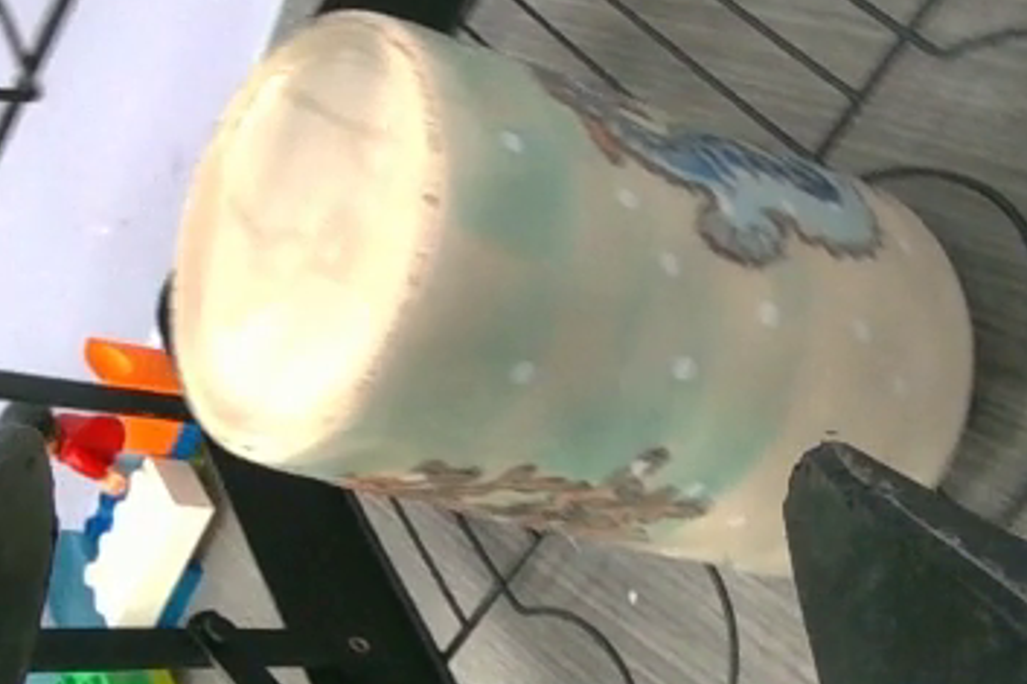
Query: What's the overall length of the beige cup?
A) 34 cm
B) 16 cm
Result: B
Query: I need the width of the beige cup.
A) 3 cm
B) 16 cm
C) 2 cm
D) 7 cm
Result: D
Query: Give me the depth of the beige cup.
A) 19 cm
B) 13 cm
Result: A
